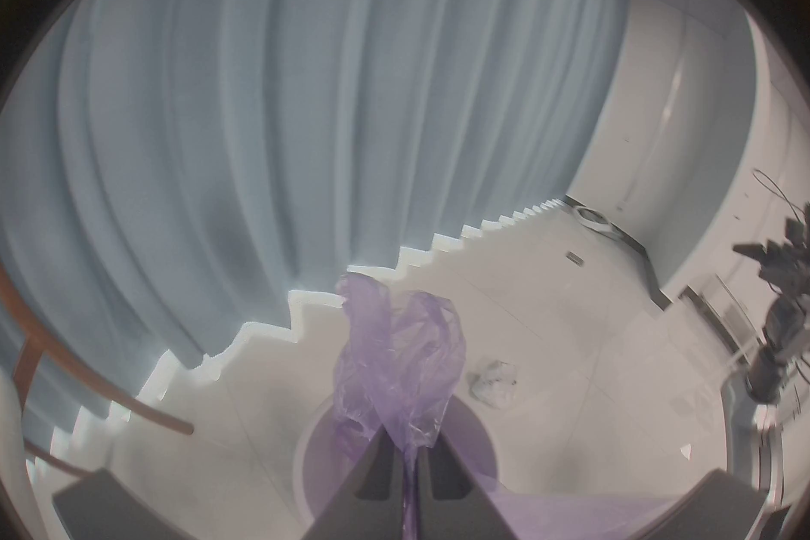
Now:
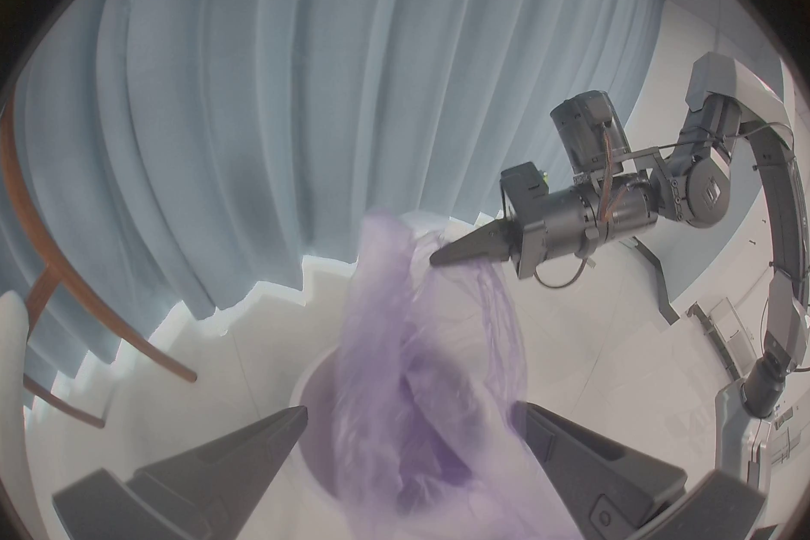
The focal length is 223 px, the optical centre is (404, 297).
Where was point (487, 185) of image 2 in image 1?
[470, 198]
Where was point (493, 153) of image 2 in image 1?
[474, 166]
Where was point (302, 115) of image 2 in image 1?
[276, 145]
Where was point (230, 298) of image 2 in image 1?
[218, 345]
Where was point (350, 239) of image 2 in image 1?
[335, 270]
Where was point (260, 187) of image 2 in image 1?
[238, 226]
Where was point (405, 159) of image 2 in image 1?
[387, 182]
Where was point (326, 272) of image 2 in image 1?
[315, 304]
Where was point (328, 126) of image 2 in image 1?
[304, 155]
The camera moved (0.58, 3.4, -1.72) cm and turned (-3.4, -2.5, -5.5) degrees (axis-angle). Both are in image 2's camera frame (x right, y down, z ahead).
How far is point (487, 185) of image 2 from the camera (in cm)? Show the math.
In image 1: (470, 198)
Lens distortion: too large to triangulate
Estimated depth ≈ 76.0 cm
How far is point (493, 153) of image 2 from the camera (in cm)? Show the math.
In image 1: (474, 166)
Lens distortion: too large to triangulate
Estimated depth ≈ 65.6 cm
